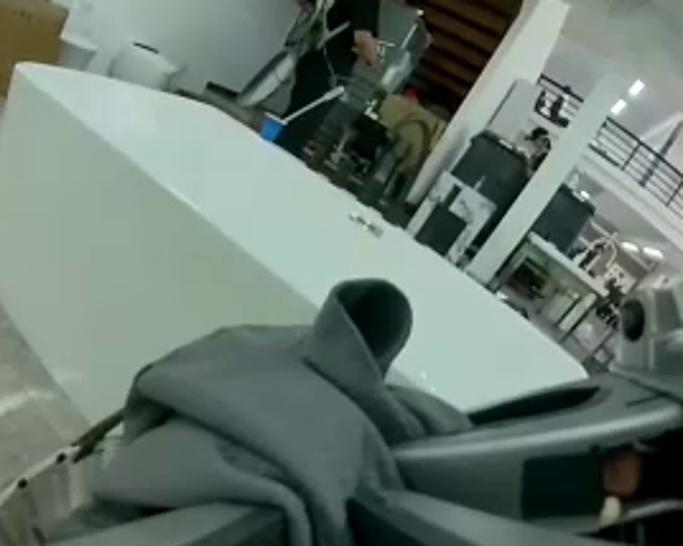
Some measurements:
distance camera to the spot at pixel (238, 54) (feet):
13.8
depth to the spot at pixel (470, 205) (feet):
8.8
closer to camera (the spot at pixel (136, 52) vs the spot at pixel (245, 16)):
spot at pixel (136, 52)
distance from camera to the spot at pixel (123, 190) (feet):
1.7
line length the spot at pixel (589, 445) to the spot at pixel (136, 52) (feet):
12.9
